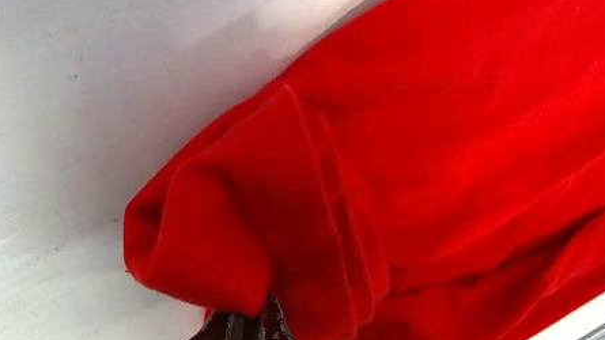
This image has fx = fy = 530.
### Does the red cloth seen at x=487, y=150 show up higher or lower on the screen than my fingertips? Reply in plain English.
In the image, the red cloth seen at x=487, y=150 appears higher than the fingertips.

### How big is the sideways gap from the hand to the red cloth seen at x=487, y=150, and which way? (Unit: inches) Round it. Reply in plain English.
It's 3 inches right.

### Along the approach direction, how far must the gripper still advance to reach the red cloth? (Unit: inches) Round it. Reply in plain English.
Still 2 inches.

